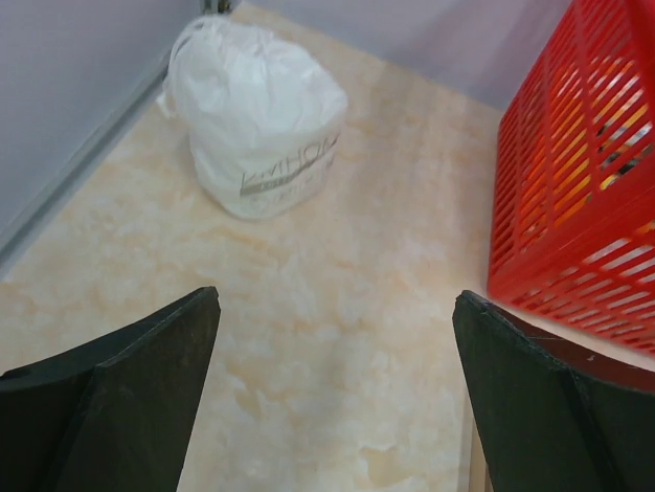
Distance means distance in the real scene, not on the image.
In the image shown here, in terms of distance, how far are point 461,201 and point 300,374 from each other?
10.25 inches

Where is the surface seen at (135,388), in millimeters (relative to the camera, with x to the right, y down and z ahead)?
(-43, 32, 90)

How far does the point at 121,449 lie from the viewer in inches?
3.32

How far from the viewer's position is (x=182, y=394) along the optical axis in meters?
0.116

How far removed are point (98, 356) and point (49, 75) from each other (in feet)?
1.194

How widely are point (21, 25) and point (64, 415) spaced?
1.169ft

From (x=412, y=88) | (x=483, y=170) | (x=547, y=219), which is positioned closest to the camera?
(x=547, y=219)

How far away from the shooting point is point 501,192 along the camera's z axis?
0.445 metres

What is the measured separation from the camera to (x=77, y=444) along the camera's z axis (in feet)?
0.231

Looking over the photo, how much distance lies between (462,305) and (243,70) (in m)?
0.226

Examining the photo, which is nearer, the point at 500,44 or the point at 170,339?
the point at 170,339

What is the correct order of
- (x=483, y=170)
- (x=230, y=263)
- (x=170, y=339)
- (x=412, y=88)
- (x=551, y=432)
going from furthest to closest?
(x=412, y=88), (x=483, y=170), (x=230, y=263), (x=170, y=339), (x=551, y=432)

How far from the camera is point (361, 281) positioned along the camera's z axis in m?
0.378

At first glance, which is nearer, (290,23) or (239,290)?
(239,290)

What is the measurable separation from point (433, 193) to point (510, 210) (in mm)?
82

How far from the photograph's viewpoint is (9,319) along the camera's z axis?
300 mm

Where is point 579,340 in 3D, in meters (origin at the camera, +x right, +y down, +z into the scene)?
(0.251, 0.094, 0.400)

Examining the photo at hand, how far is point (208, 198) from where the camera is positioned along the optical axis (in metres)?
0.385

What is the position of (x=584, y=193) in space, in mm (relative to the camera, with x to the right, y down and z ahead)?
(174, -36, 274)

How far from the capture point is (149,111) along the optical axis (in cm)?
41.6

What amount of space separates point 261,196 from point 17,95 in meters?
0.207

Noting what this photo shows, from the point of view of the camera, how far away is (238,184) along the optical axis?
323 mm

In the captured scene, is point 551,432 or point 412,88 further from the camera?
point 412,88
